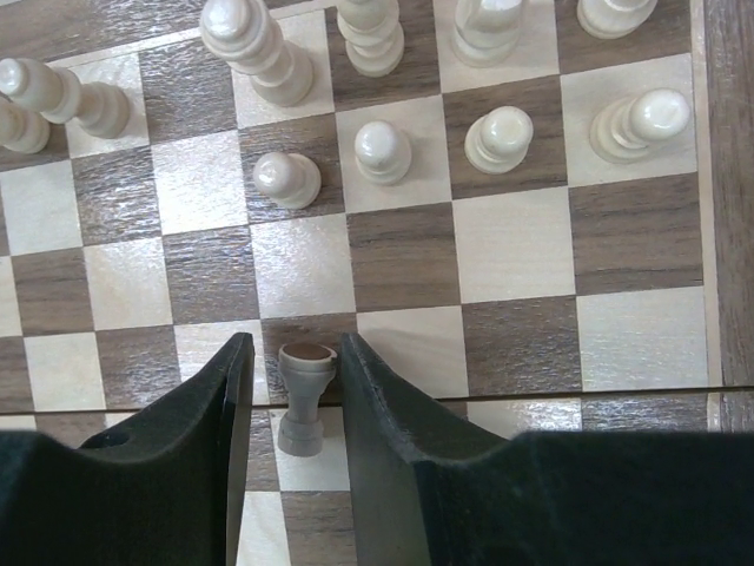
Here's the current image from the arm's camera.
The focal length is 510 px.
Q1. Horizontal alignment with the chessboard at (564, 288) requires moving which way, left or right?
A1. Right.

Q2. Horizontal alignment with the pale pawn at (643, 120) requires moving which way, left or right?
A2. Right.

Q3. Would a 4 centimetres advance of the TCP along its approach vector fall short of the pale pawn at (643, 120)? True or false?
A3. False

